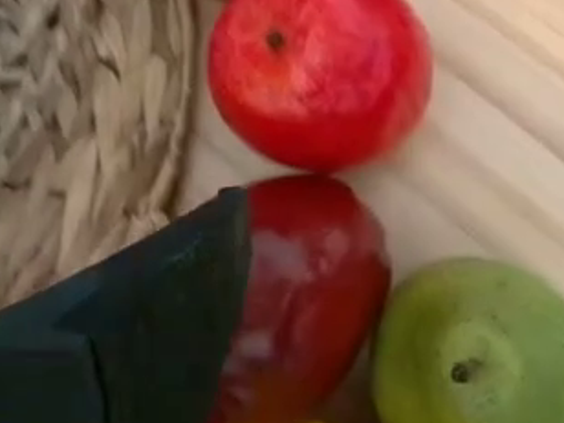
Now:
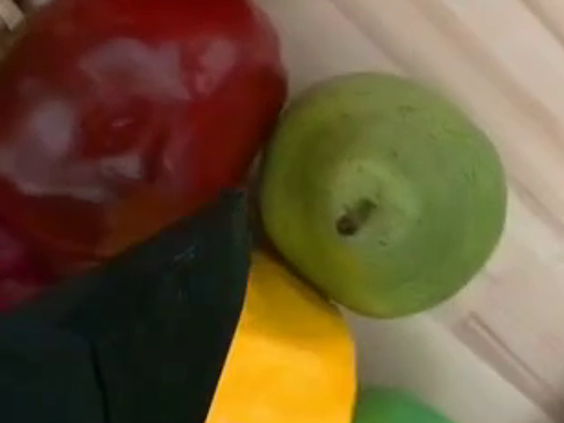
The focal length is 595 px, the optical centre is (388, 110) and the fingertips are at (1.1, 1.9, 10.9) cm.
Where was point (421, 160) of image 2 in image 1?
[519, 324]
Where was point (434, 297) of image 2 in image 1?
out of view
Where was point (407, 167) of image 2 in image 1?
[507, 328]
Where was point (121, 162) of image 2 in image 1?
[257, 336]
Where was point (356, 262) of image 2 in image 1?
[465, 422]
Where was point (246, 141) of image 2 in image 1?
[359, 322]
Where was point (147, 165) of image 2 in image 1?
[277, 340]
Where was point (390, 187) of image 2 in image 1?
[494, 344]
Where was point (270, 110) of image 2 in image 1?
[377, 296]
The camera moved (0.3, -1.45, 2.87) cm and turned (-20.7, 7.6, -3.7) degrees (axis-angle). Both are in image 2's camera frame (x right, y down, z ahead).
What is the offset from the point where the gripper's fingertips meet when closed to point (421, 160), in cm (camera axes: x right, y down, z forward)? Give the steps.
Match in image 1: (519, 324)
Lens distortion: small
With the camera's turn undone = (519, 324) rotated by (20.7, -7.6, 3.7) degrees = (426, 103)
Shift in y = 103 − 160 = -57 px
Pixels from centre = 103 − 110 = -7 px
Depth = (focal length × move down − pixels from centre × move ahead) / shift = (595 × (-1.45) − (-7) × 2.87) / (-57) = (-862.75 − (-20.09)) / (-57) = -842.66 / (-57) = 14.8 cm
Right of the camera = (x − centre x) × depth / focal length = (421 − 388) × 14.8 / 595 = 0.8 cm
Down from the camera = (y − centre y) × depth / focal length = (160 − 110) × 14.8 / 595 = 1.2 cm
From the fingertips = (right, down, depth) − fingertips = (0.8, 1.2, 14.8) − (1.1, 1.9, 10.9) = (-0.3, -0.7, 3.9) cm
Between the fingers? no
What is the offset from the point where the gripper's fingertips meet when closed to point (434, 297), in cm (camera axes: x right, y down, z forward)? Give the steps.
Match in image 1: out of view, so can't triangulate
Depth by eye ≈ 16.9 cm
Right of the camera = (x − centre x) × depth / focal length = (434 − 388) × 16.9 / 595 = 1.3 cm
Down from the camera = (y − centre y) × depth / focal length = (297 − 110) × 16.9 / 595 = 5.3 cm
From the fingertips = (right, down, depth) − fingertips = (1.3, 5.3, 16.9) − (1.1, 1.9, 10.9) = (0.2, 3.4, 6.0) cm
Between the fingers? no
